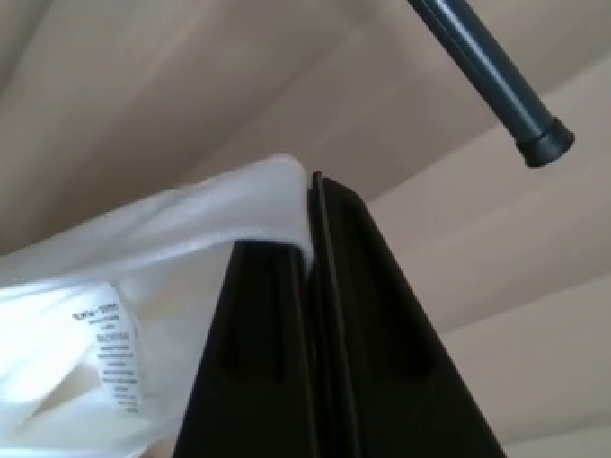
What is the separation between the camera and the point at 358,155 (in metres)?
0.63

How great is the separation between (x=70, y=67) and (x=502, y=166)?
0.52 m

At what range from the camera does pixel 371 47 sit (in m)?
0.56

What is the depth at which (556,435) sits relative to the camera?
731 mm

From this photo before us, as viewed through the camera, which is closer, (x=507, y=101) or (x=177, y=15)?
(x=507, y=101)

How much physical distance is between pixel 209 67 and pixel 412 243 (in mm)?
303

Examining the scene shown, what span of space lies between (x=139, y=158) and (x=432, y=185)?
0.41 m

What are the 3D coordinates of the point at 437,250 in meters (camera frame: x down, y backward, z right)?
(0.023, -0.653, 0.142)

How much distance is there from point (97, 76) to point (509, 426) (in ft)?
2.24

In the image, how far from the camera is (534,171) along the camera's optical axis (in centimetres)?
55.9

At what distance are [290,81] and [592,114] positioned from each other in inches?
11.06

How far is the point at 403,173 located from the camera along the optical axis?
61.6 centimetres

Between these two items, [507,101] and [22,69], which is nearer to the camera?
[507,101]

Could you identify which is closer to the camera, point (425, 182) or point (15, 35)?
point (425, 182)

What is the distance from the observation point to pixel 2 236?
104.1cm

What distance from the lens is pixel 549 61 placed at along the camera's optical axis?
0.50 metres

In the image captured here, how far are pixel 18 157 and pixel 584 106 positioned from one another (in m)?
0.76

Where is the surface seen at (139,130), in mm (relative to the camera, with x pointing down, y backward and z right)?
(-131, -761, -221)

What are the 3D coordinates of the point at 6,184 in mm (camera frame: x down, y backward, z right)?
(-73, -922, -491)

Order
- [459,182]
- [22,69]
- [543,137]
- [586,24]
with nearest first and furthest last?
1. [543,137]
2. [586,24]
3. [459,182]
4. [22,69]

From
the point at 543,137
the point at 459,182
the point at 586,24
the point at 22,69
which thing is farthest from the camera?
the point at 22,69

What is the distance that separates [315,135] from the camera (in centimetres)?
64.0

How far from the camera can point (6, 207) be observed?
3.210 feet
